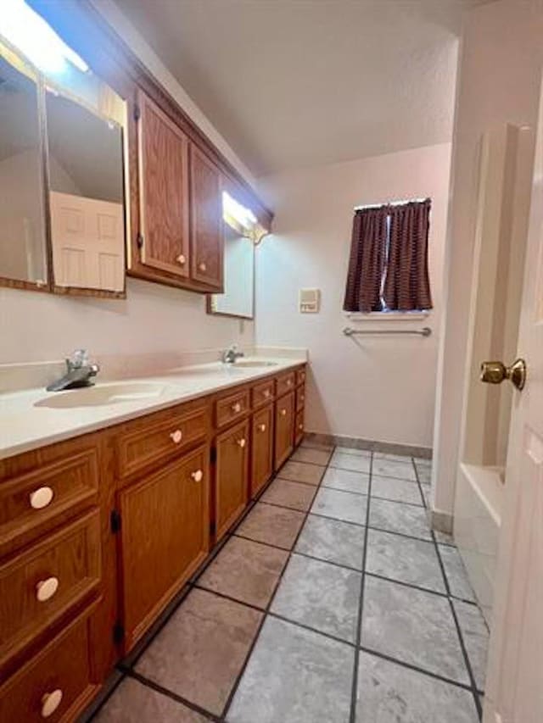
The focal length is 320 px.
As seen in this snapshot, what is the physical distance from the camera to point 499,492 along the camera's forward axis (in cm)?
127

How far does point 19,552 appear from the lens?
24.5 inches

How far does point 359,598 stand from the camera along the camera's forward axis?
1228 mm

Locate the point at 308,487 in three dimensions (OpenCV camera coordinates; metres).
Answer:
(0.24, 0.83, 2.11)

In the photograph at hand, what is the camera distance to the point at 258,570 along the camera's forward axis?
137cm

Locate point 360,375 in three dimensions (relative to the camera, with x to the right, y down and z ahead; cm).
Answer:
(77, 12, 279)

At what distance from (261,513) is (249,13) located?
2.46 m

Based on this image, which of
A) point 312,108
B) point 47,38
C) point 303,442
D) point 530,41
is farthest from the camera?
point 303,442

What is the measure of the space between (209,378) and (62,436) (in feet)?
2.91

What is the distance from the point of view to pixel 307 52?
5.44ft

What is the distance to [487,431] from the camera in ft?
4.92

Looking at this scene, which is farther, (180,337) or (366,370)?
(366,370)

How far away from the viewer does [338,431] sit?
2895 mm

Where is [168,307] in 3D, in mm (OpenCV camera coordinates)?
(-598, -315, 1857)

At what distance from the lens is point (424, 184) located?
8.20 ft

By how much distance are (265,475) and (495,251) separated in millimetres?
1708

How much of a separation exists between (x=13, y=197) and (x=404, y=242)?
7.99 feet

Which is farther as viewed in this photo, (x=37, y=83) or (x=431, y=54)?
(x=431, y=54)

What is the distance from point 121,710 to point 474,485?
1414 millimetres

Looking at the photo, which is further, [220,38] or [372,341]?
[372,341]

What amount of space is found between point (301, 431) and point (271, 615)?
1.77 metres

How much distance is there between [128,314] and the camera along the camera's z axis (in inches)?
61.8

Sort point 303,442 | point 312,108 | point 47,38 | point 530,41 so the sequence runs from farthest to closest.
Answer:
point 303,442 > point 312,108 > point 530,41 > point 47,38
